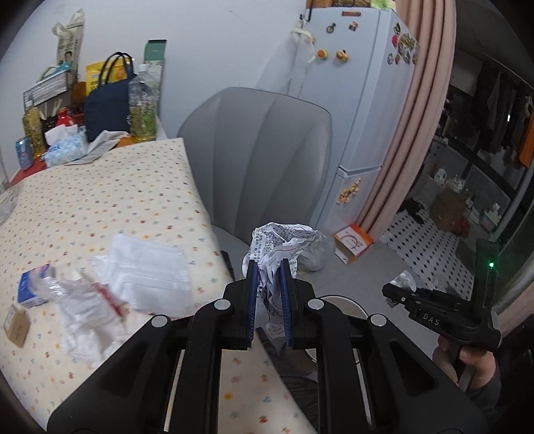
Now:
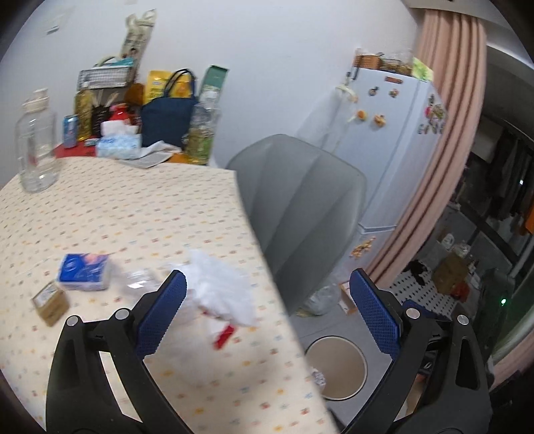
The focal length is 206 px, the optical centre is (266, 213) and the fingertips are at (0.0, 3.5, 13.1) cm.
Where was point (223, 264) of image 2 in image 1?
[151, 245]
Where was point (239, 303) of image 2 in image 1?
[166, 290]
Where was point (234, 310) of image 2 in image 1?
[157, 300]
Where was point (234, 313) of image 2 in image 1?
[155, 305]
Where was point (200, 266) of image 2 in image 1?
[117, 255]
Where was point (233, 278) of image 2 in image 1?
[161, 260]
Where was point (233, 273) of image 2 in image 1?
[163, 253]
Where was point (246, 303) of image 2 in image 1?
[177, 289]
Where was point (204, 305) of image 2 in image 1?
[124, 300]
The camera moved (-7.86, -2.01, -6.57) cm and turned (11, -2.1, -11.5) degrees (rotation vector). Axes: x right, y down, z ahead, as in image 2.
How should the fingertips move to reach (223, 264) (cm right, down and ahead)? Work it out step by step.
Same point in image 1: (151, 245)
Lens distortion: too large to triangulate
Estimated depth ≈ 27.4 cm
Right of the camera ≈ -6.1 cm
Down from the camera ≈ 7.0 cm
Offset = (right, down, depth) - fingertips = (-6.1, 7.0, 27.4) - (0.0, 3.5, 13.1) = (-6.1, 3.5, 14.3) cm
Between the fingers? no
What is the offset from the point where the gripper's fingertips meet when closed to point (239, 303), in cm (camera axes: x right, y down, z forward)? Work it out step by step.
Same point in image 1: (166, 290)
Lens distortion: too large to triangulate
Estimated depth ≈ 24.3 cm
Right of the camera ≈ -3.5 cm
Down from the camera ≈ 11.4 cm
Offset = (right, down, depth) - fingertips = (-3.5, 11.4, 24.3) - (0.0, 3.5, 13.1) = (-3.5, 7.9, 11.2) cm
Between the fingers? no
